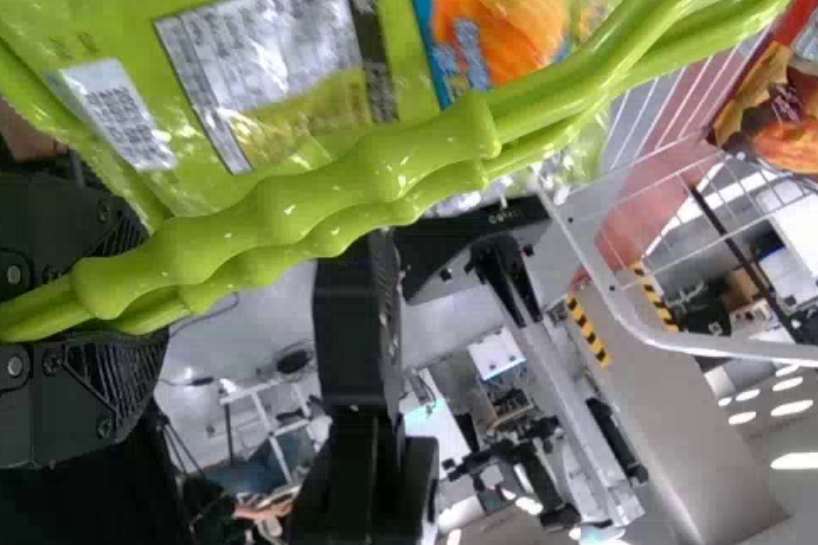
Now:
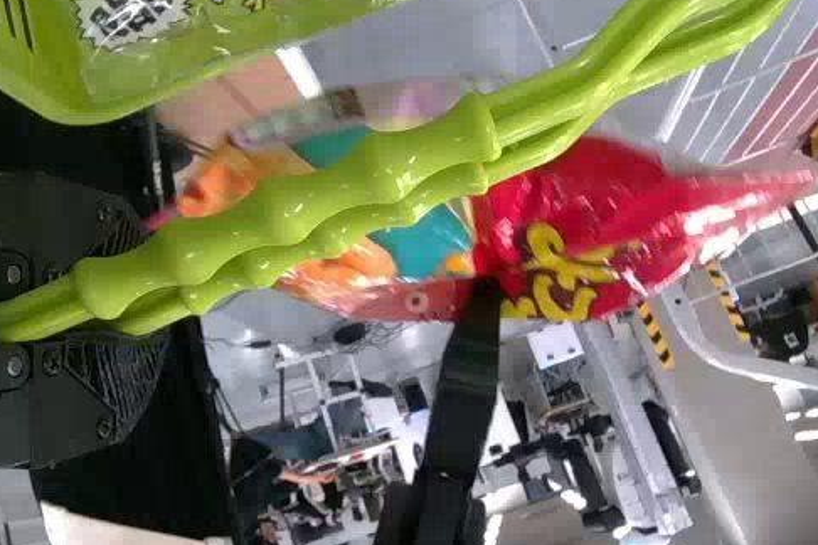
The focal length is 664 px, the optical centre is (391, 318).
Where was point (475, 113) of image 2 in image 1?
moved
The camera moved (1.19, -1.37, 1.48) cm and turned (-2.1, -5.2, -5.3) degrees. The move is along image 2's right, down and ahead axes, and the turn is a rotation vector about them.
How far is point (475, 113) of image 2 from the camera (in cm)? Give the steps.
Match in image 1: it moved, so can't triangulate
Depth by eye ≈ 13.0 cm
